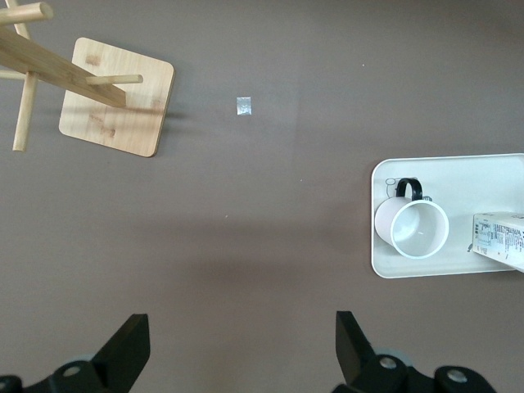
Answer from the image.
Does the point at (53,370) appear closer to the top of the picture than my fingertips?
No.
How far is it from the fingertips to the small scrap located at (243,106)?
0.435 metres in a straight line.
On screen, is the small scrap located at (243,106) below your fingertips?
No.
